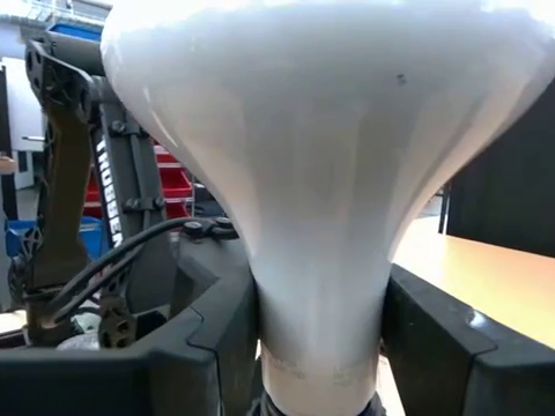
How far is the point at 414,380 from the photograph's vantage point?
0.255 feet

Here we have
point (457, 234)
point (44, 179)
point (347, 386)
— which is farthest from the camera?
point (457, 234)

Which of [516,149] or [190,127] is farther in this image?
[516,149]

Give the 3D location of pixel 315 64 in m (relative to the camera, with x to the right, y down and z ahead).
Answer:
(0.005, -0.020, 0.053)

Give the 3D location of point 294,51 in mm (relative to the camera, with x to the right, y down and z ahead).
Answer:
(2, -22, 52)

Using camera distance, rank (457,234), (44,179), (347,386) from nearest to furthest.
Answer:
(347,386)
(44,179)
(457,234)

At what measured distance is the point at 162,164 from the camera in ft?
10.82

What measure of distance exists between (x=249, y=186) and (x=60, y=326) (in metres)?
0.53

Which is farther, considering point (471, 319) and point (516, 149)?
point (516, 149)

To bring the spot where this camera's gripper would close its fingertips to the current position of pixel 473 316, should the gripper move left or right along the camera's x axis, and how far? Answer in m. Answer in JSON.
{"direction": "right", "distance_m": 0.026}

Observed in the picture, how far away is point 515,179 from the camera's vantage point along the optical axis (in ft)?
3.78

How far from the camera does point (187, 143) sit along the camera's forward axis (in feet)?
0.22

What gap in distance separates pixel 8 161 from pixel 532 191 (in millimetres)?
2207

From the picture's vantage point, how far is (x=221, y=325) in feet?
0.21

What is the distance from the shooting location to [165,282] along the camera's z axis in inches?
10.24

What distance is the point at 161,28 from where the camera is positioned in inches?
2.26

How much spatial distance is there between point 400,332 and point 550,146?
1.26 meters

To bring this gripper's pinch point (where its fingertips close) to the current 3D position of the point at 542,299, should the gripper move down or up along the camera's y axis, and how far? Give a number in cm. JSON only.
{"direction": "down", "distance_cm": 16.7}

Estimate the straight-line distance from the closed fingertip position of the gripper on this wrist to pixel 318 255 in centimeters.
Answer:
3.6

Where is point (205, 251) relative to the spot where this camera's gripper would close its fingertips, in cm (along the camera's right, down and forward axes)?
(-5.3, 0.6, 10.5)

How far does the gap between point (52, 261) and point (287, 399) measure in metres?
0.46

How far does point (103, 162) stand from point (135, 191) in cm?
3.3

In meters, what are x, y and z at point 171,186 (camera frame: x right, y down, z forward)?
(-0.951, -0.192, 3.373)

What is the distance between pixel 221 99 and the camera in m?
0.06

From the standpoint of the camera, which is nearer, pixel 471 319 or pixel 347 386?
pixel 471 319

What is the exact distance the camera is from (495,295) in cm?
75.0

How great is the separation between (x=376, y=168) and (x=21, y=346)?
568mm
